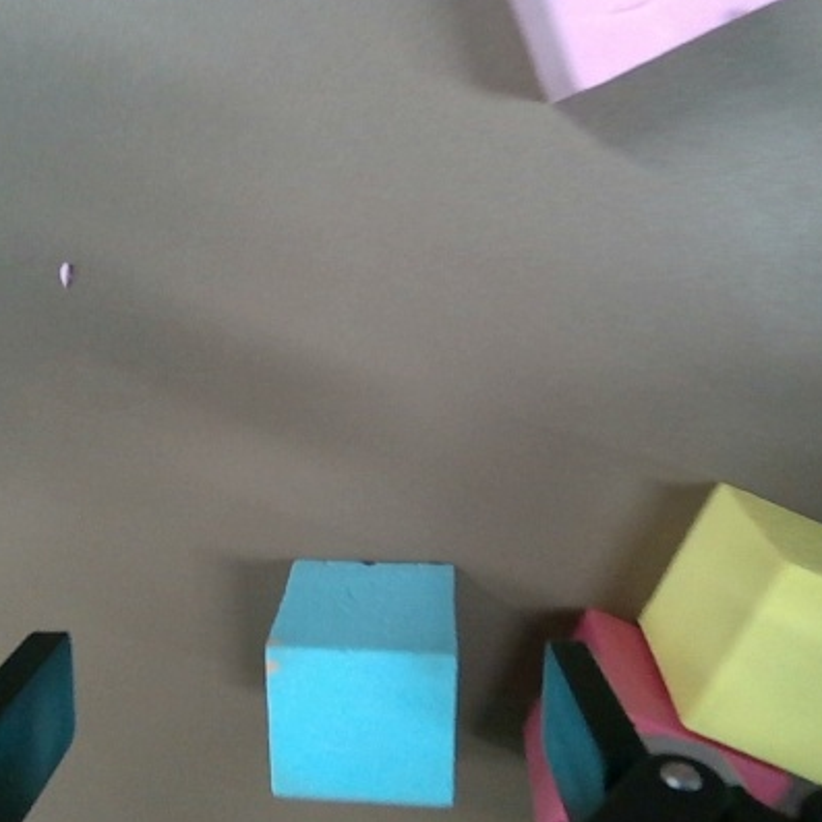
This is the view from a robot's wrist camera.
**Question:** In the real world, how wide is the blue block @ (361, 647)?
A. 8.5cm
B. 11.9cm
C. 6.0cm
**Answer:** C.

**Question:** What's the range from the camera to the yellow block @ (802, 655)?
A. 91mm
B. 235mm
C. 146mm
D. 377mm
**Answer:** B.

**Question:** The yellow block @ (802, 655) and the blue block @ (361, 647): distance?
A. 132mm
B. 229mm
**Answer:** A.

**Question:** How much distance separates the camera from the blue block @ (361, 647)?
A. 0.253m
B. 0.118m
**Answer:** A.

